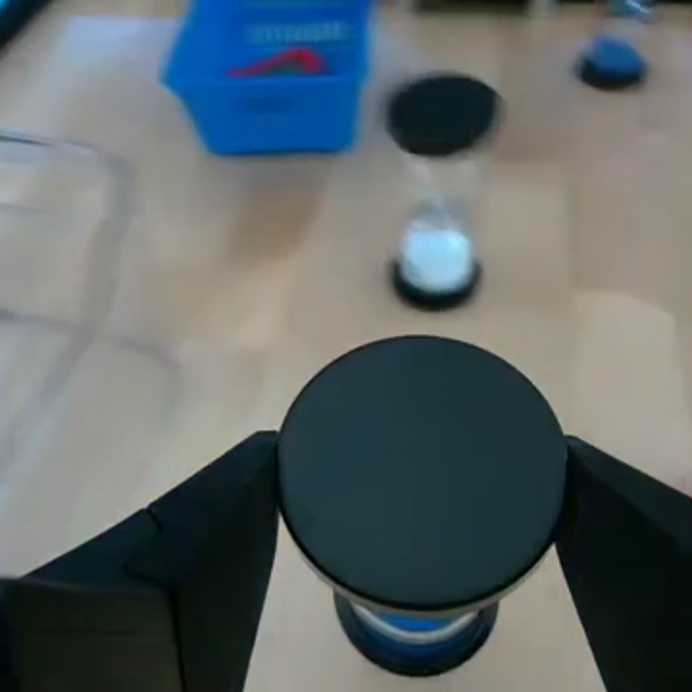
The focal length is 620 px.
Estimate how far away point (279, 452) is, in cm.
9.8
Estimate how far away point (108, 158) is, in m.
0.40
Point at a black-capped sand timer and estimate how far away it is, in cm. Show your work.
Pixel: (423, 483)
Endpoints: (308, 561), (558, 426)
Span in pixels = sqrt((558 - 308)**2 + (561 - 426)**2) = 284 px
Real span ~ 4.3 cm
Distance from the camera = focal length * real span / span in pixels = 620 * 4.3 / 284 = 9.4 cm
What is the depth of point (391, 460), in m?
0.10
